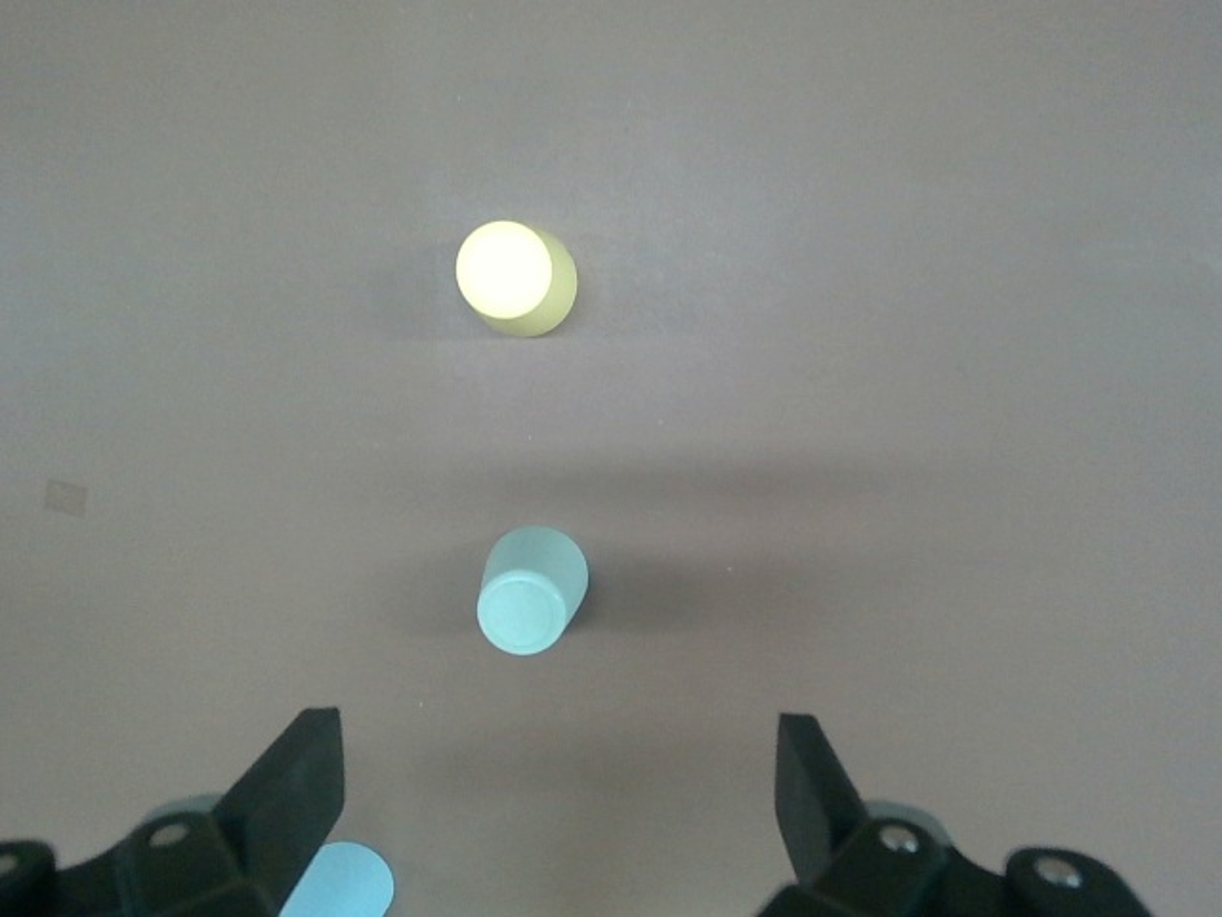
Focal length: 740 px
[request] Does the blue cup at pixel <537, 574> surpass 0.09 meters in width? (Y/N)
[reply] N
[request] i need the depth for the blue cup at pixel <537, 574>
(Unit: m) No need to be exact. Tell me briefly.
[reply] Somewhere near 0.46 meters.
